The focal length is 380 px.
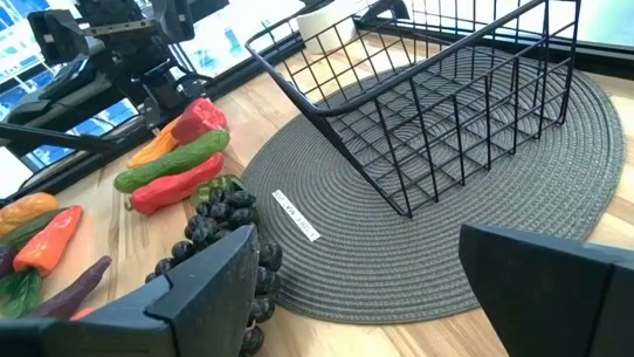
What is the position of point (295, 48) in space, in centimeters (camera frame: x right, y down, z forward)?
(-4.2, -25.9, 75.4)

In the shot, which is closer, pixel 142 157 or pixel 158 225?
pixel 158 225

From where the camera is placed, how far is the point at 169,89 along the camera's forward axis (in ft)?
2.250

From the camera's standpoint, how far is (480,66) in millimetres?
442

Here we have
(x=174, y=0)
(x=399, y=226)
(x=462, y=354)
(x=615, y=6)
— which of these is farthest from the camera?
(x=174, y=0)

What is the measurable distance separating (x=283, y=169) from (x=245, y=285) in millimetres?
350

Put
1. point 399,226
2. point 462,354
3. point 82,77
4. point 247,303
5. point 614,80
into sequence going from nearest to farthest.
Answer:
1. point 247,303
2. point 462,354
3. point 399,226
4. point 614,80
5. point 82,77

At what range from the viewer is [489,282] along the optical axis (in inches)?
3.53

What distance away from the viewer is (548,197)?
10.58 inches

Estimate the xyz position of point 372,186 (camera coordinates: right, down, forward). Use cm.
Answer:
(5.2, 0.8, 35.4)

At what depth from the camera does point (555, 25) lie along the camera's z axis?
0.437 m

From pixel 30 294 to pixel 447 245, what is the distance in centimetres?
46.9

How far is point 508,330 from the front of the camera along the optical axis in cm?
8.3

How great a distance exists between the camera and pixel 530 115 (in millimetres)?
341

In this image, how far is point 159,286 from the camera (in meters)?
0.069

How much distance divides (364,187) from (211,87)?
0.506 m

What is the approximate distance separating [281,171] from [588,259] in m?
0.386

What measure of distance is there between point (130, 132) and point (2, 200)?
25.7 cm

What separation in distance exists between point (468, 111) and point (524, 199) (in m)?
0.136

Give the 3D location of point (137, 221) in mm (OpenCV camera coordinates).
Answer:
(-227, 55, 485)

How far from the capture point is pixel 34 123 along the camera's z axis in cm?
93.8

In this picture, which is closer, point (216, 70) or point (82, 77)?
point (216, 70)
